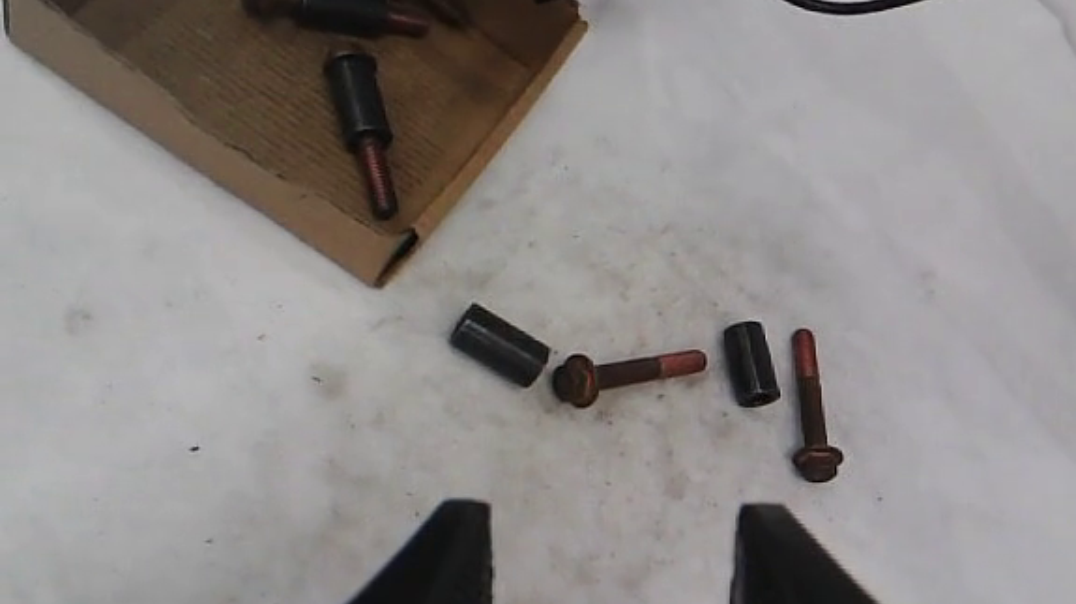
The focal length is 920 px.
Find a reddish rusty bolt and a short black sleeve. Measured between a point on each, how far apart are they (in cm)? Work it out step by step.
Reddish rusty bolt: at (629, 376), depth ≈ 35.9 cm
Short black sleeve: at (500, 346), depth ≈ 33.0 cm
Gap across the image ≈ 4.9 cm
Depth gap = 35.9 − 33.0 = 2.9 cm
Distance = √(gap across the image² + depth gap²) = √(4.9² + 2.9²) = 5.7 cm
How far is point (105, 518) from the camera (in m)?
0.260
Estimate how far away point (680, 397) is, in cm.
37.8
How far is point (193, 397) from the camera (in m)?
0.287
